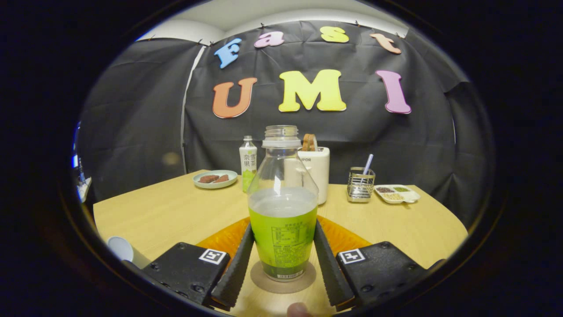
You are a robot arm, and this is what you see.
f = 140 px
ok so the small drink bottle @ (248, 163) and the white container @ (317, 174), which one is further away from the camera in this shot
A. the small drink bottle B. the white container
A
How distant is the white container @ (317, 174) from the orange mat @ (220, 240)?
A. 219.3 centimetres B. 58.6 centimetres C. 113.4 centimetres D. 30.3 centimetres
D
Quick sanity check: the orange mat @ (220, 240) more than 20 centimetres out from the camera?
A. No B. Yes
A
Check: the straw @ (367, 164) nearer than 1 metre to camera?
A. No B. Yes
B
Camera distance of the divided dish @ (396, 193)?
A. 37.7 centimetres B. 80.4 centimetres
A
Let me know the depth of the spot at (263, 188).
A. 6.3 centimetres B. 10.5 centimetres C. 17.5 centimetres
B
